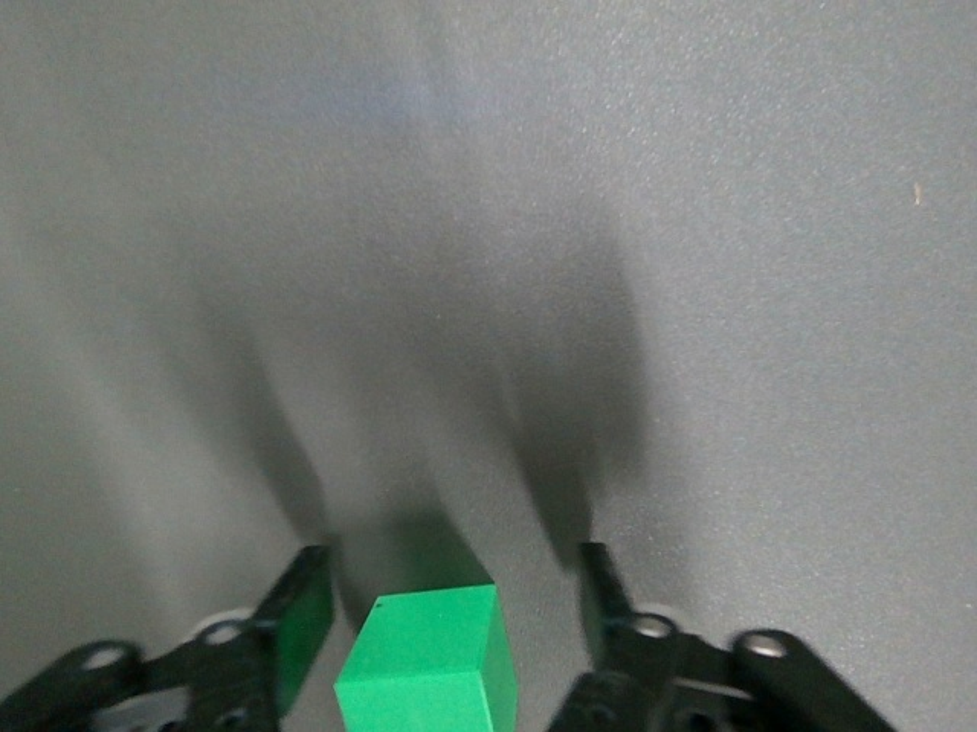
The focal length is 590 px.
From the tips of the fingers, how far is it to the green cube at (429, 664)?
0.032 m.
